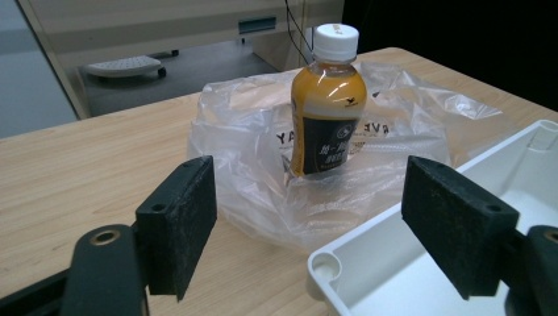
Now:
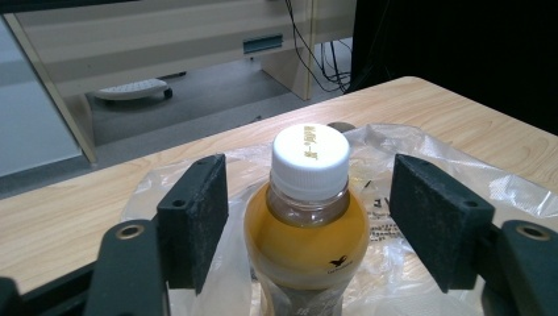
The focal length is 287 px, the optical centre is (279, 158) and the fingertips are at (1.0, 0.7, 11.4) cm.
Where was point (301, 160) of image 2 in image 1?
[334, 34]
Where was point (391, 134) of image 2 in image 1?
[378, 69]
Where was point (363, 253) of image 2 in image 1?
[364, 103]
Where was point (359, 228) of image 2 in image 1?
[362, 86]
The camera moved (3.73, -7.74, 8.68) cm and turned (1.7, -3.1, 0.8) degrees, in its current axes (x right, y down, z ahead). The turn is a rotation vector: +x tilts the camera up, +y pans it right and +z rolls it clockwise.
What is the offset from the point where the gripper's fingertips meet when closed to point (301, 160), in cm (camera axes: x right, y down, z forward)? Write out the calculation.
In image 1: (334, 34)
Lens distortion: small
Corrected for the turn = (334, 34) rotated by (-1.7, 3.1, -0.8) degrees = (348, 42)
Shift in y = 42 - 160 = -118 px
Pixels from centre = 42 - 158 = -116 px
Depth = (focal length * move down - pixels from centre * move ahead) / shift = (287 * (-7.74) - (-116) * 8.68) / (-118) = (-2221.38 - (-1006.88)) / (-118) = -1214.5 / (-118) = 10.3 cm
Right of the camera = (x - centre x) * depth / focal length = (301 - 279) * 10.3 / 287 = 0.8 cm
Down from the camera = (y - centre y) * depth / focal length = (160 - 158) * 10.3 / 287 = 0.1 cm
From the fingertips = (right, down, depth) - fingertips = (0.8, 0.1, 10.3) - (1.0, 0.7, 11.4) = (-0.2, -0.6, -1.1) cm
Is that point where the fingertips would close? yes
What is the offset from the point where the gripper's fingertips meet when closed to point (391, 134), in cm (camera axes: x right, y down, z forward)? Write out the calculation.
In image 1: (378, 69)
Lens distortion: small
Corrected for the turn = (378, 69) rotated by (-1.7, 3.1, -0.8) degrees = (394, 75)
Shift in y = 75 - 134 = -59 px
Pixels from centre = 75 - 158 = -83 px
Depth = (focal length * move down - pixels from centre * move ahead) / shift = (287 * (-7.74) - (-83) * 8.68) / (-59) = (-2221.38 - (-720.44)) / (-59) = -1500.94 / (-59) = 25.4 cm
Right of the camera = (x - centre x) * depth / focal length = (391 - 279) * 25.4 / 287 = 9.9 cm
Down from the camera = (y - centre y) * depth / focal length = (134 - 158) * 25.4 / 287 = -2.1 cm
From the fingertips = (right, down, depth) - fingertips = (9.9, -2.1, 25.4) - (1.0, 0.7, 11.4) = (8.9, -2.8, 14.0) cm
Is that point where the fingertips would close? no
